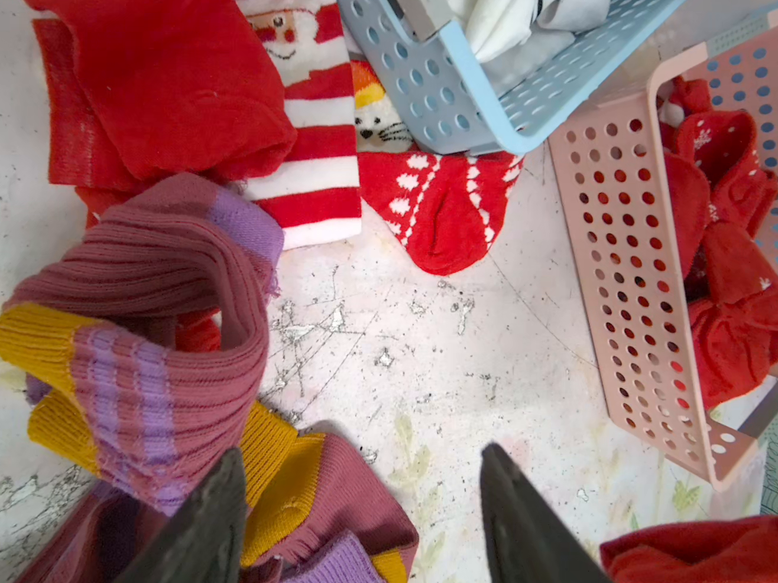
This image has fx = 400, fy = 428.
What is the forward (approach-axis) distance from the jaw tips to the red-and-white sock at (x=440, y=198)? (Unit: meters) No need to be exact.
Looks like 0.17 m.
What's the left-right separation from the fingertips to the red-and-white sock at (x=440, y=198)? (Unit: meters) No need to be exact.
0.05 m right or so.
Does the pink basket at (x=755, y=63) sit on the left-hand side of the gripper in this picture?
No
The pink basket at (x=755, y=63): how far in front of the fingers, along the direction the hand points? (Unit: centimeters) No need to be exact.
30 cm or so.
